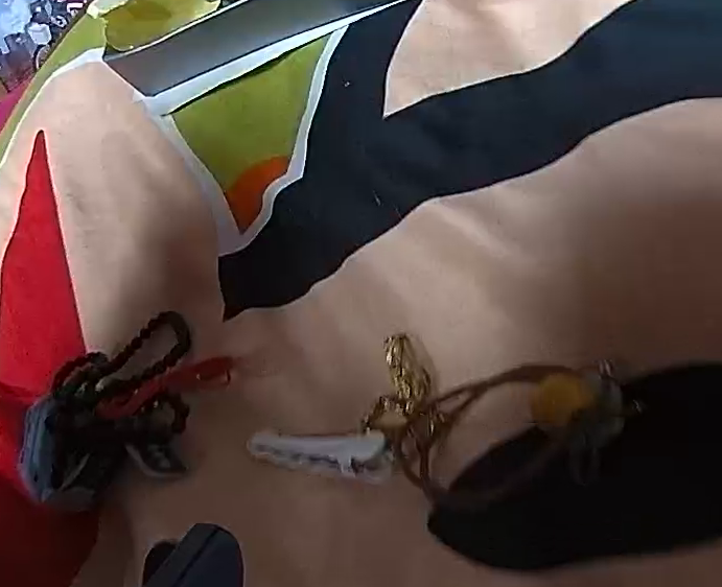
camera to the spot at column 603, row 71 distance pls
Approx. 0.202 meters

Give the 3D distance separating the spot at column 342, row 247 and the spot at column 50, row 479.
Approx. 0.165 meters

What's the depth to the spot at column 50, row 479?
Approx. 0.253 meters

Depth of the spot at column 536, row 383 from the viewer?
Approx. 0.186 meters

